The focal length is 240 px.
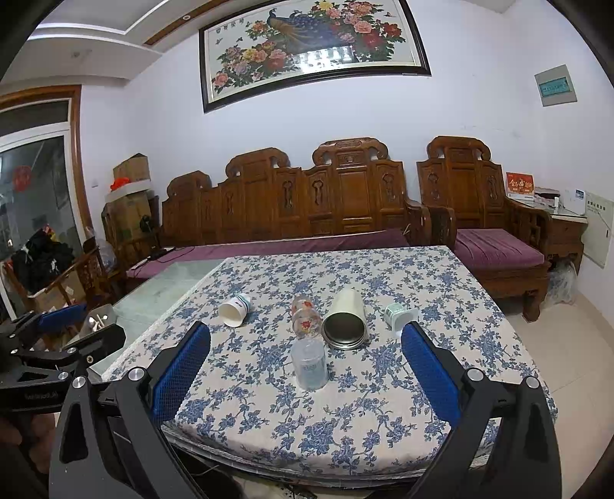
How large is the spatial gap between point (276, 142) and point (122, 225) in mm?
1535

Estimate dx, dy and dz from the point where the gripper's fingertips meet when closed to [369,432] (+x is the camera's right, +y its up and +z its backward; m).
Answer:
(0.093, -0.220, -0.141)

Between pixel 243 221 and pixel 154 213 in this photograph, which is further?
pixel 154 213

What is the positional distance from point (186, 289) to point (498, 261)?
1.382m

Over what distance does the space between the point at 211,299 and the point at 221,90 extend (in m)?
1.756

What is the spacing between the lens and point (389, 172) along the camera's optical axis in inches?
56.85

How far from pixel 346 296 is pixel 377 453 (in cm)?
33.3

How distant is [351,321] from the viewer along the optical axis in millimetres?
479

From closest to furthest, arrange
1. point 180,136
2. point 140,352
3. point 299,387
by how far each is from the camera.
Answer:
point 299,387 → point 140,352 → point 180,136

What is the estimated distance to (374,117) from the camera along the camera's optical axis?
1377 millimetres

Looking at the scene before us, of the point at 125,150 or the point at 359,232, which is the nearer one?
the point at 359,232

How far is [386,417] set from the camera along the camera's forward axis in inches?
11.42

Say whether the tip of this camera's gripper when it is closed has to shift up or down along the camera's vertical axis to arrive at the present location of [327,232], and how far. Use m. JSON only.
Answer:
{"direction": "up", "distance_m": 0.219}

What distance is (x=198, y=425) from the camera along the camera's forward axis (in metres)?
0.300

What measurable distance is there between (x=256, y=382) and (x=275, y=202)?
143.5cm

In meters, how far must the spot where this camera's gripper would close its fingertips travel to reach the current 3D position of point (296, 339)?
0.404

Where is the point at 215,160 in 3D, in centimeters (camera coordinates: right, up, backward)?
(-75.5, 81.7, -174.9)

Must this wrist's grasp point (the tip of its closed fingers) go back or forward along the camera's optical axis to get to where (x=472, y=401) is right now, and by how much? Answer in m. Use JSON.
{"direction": "back", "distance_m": 0.078}

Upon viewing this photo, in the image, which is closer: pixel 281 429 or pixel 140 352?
pixel 281 429

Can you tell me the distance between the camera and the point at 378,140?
142.7 centimetres

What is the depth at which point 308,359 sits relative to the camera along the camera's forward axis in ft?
1.131

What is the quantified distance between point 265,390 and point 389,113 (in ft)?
5.584

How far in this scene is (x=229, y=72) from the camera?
142.2cm

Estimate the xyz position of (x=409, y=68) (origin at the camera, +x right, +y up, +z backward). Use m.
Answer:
(0.739, 1.361, -1.154)

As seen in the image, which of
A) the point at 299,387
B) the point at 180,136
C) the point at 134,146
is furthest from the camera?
the point at 134,146

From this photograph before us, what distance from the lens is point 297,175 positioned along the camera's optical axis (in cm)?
160.7

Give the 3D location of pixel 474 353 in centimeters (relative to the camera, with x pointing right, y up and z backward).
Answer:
(33.3, -18.7, -35.2)
